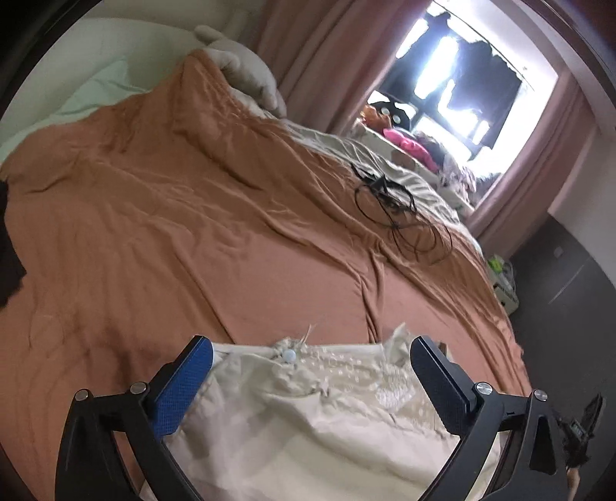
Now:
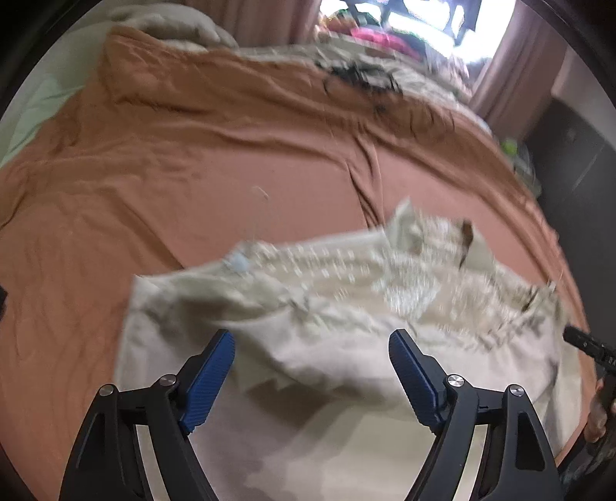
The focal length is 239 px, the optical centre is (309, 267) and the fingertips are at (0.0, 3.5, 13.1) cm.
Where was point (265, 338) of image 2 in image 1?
[302, 411]
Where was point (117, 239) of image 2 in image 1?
[168, 289]
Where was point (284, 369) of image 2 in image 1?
[314, 433]
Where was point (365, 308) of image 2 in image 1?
[363, 400]
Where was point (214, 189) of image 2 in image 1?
[258, 277]
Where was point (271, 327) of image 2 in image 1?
[306, 404]
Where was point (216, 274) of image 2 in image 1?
[272, 359]
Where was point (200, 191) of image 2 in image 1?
[247, 275]
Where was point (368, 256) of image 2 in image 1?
[370, 365]
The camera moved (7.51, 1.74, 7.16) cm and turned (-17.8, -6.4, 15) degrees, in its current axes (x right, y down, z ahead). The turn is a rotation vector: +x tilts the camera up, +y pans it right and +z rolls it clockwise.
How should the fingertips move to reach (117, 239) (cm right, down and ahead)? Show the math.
Same point in image 1: (168, 289)
Lens distortion: too large to triangulate
Depth by eye ≈ 19.5 cm
Right of the camera ≈ -20.8 cm
Down from the camera ≈ -3.0 cm
Offset = (right, down, depth) - fingertips = (-20.8, -3.0, 19.5) - (0.0, 3.5, 13.1) = (-20.8, -6.5, 6.4) cm
Between the fingers? no
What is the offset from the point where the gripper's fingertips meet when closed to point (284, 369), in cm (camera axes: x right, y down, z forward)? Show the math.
Same point in image 1: (314, 433)
Lens distortion: too large to triangulate
Depth by eye ≈ 14.8 cm
Right of the camera ≈ -1.6 cm
Down from the camera ≈ 6.8 cm
Offset = (right, down, depth) - fingertips = (-1.6, 6.8, 14.8) - (0.0, 3.5, 13.1) = (-1.6, 3.3, 1.7) cm
Between the fingers? no
